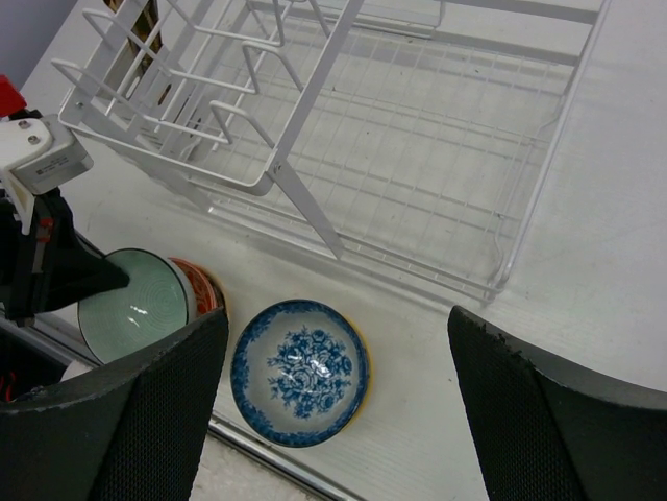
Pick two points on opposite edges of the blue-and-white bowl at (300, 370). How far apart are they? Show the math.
Physical span ≈ 11.8 cm
Edge pixels: (249, 323), (347, 422)
Apparent span = √((347 - 249)² + (422 - 323)²) = 139 px
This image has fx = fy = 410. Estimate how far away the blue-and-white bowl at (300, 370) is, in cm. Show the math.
Depth = focal length · physical span / apparent span = 410 · 11.8 / 139 = 34.8 cm
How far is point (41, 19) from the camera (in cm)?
66.9
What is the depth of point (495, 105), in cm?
45.9
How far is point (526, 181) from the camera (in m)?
0.429
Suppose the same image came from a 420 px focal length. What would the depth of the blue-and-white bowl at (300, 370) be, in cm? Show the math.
Depth = focal length · physical span / apparent span = 420 · 11.8 / 139 = 35.7 cm
